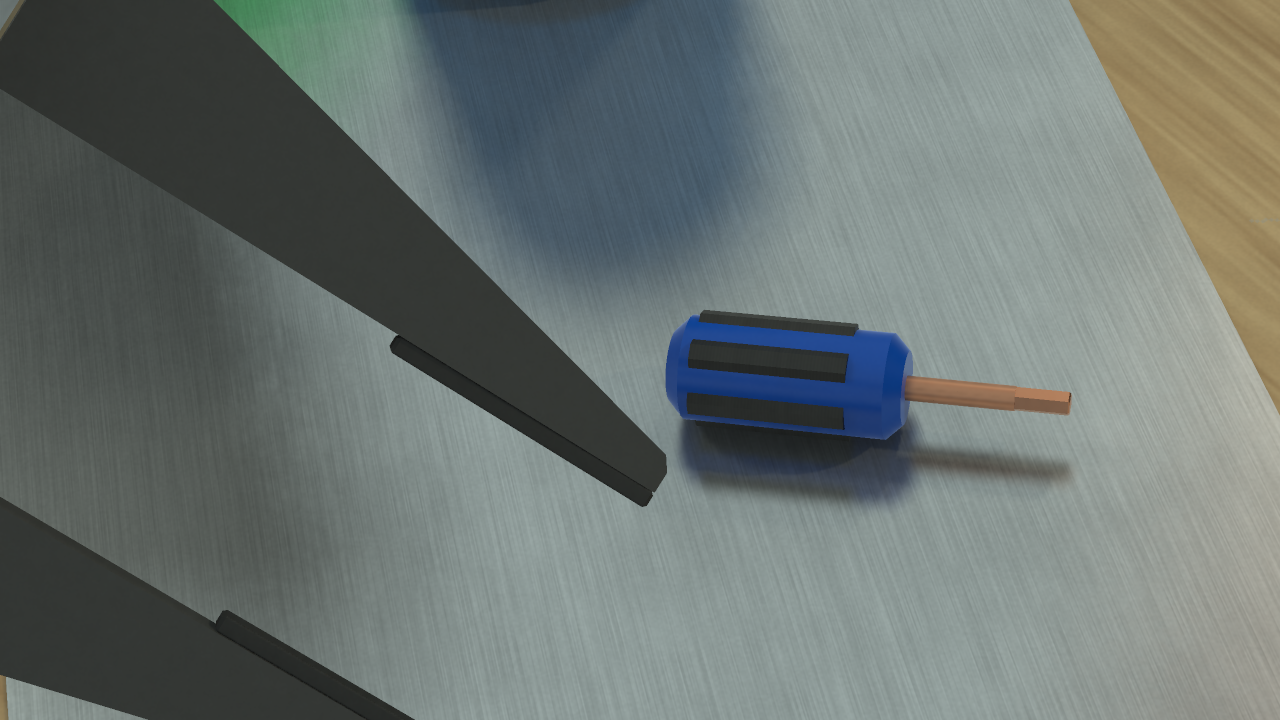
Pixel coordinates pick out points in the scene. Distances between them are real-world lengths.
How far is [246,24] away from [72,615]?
0.27 m

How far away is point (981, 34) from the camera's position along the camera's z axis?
0.53m

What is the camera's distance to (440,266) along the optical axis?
316 mm

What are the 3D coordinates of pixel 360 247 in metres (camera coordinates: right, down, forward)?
(-0.036, -0.014, 0.314)

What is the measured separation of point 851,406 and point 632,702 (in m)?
0.07

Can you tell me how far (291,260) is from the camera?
31.2 centimetres

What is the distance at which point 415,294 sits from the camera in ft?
1.03

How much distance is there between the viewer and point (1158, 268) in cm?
48.1

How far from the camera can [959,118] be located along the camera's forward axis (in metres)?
0.51

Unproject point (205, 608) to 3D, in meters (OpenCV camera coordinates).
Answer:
(-0.081, 0.046, 0.460)

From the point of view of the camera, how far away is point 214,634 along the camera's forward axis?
31.6 cm

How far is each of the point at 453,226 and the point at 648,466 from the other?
0.653 feet

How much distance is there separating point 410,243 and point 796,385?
5.92 inches

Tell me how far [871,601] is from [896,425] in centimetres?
3.4

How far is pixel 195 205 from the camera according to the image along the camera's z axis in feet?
1.02

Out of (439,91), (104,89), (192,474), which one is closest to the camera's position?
(104,89)

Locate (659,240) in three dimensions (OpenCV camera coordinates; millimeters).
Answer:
(4, -24, 503)

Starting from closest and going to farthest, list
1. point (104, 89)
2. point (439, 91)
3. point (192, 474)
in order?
point (104, 89)
point (192, 474)
point (439, 91)

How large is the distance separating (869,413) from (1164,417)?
0.06 metres

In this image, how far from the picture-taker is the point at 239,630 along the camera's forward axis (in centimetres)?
31.6

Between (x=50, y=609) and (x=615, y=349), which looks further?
(x=615, y=349)
